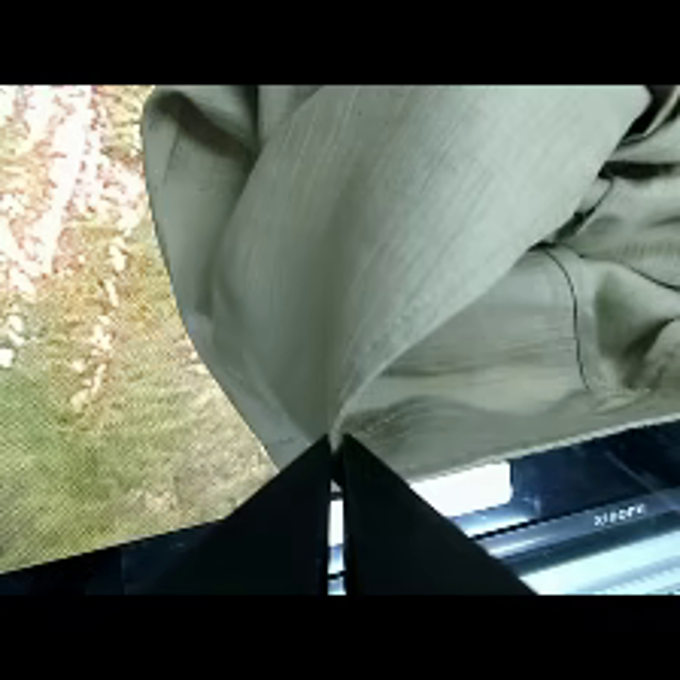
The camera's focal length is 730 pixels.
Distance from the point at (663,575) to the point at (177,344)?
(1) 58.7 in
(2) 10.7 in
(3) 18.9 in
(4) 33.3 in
2

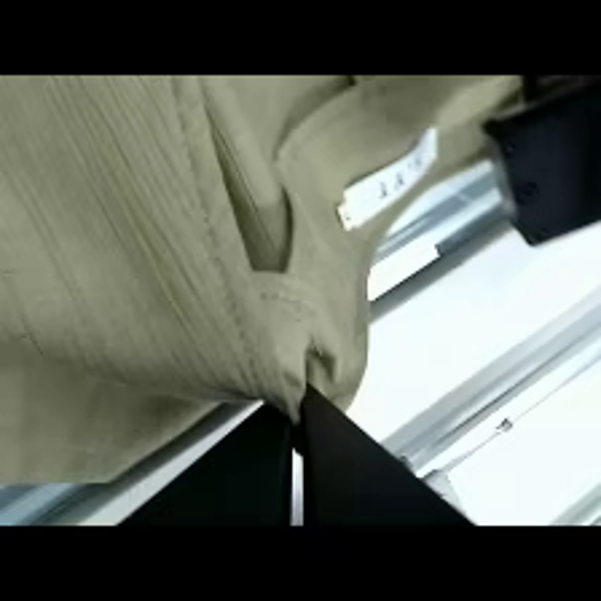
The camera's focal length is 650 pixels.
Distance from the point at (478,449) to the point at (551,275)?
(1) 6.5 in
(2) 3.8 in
2

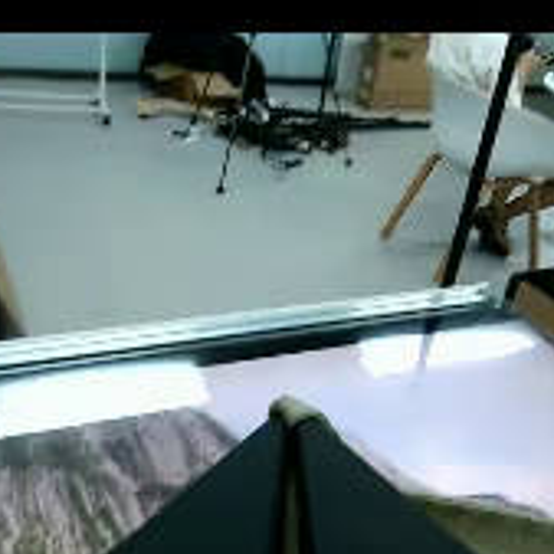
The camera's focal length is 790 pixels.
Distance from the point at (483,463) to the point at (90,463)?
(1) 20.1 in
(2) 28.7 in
1

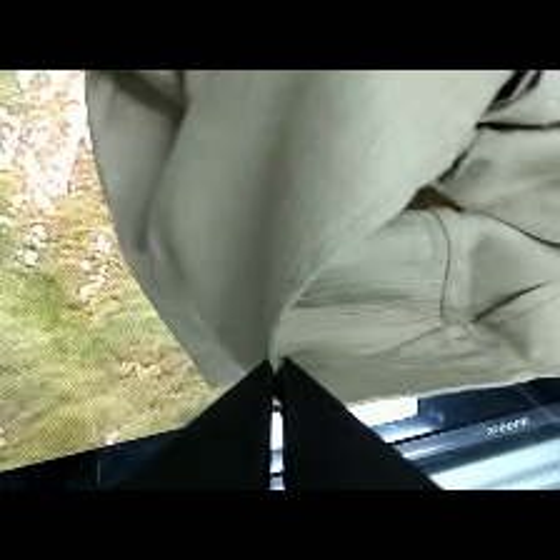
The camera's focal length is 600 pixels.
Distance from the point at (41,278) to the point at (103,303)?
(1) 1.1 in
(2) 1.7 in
1

